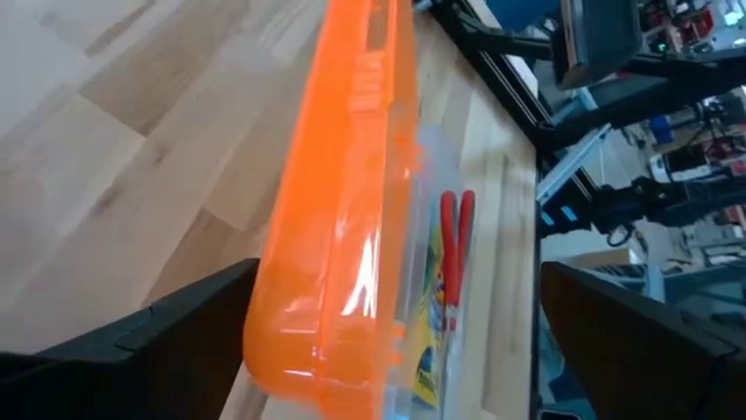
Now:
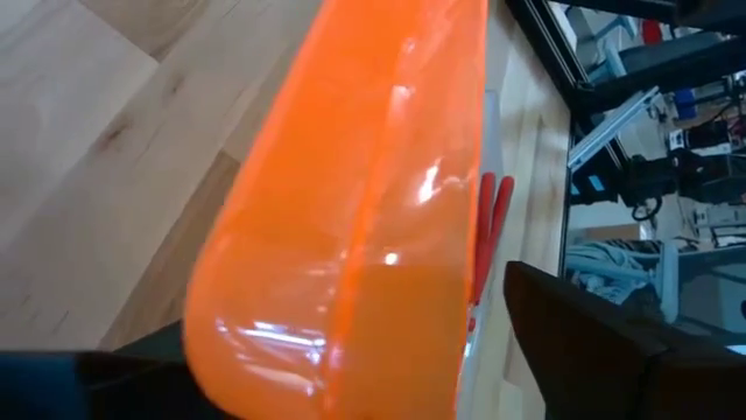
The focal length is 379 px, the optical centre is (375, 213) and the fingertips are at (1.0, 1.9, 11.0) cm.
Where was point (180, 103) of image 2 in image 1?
[164, 170]
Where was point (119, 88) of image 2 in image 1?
[112, 161]
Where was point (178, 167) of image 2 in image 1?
[163, 225]
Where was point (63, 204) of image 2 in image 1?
[62, 263]
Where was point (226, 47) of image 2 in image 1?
[205, 119]
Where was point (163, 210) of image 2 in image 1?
[150, 263]
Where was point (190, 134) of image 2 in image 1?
[173, 196]
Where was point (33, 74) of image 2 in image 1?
[39, 155]
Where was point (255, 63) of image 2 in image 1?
[231, 131]
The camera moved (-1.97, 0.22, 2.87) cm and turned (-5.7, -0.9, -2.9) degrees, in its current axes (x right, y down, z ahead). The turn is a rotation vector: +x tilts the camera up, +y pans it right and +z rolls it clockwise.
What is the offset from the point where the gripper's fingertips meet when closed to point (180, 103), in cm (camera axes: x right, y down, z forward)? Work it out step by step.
Match in image 1: (164, 170)
Lens distortion: small
With the camera's turn undone = (164, 170) rotated by (5.7, 0.9, 2.9) degrees = (171, 121)
Parallax in y = 121 - 103 = 18 px
Pixels from centre = 121 - 213 = -92 px
Depth = (focal length · move down - pixels from centre · move ahead) / parallax = (379 · 0.22 - (-92) · 2.87) / 18 = (83.38 - (-264.04)) / 18 = 347.42 / 18 = 19.3 cm
Right of the camera = (x - centre x) · depth / focal length = (180 - 375) · 19.3 / 379 = -9.9 cm
Down from the camera = (y - centre y) · depth / focal length = (103 - 213) · 19.3 / 379 = -5.6 cm
From the fingertips = (right, down, depth) - fingertips = (-9.9, -5.6, 19.3) - (1.0, 1.9, 11.0) = (-10.9, -7.5, 8.3) cm
Between the fingers? no
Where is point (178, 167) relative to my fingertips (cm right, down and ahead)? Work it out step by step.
Match in image 1: (163, 225)
Lens distortion: small
With the camera's turn undone = (163, 225) rotated by (5.7, 0.9, 2.9) degrees = (171, 177)
Parallax in y = 177 - 167 = 10 px
Pixels from centre = 177 - 213 = -36 px
Depth = (focal length · move down - pixels from centre · move ahead) / parallax = (379 · 0.22 - (-36) · 2.87) / 10 = (83.38 - (-103.32)) / 10 = 186.7 / 10 = 18.7 cm
Right of the camera = (x - centre x) · depth / focal length = (178 - 375) · 18.7 / 379 = -9.7 cm
Down from the camera = (y - centre y) · depth / focal length = (167 - 213) · 18.7 / 379 = -2.3 cm
From the fingertips = (right, down, depth) - fingertips = (-9.7, -2.3, 18.7) - (1.0, 1.9, 11.0) = (-10.7, -4.2, 7.7) cm
Between the fingers? no
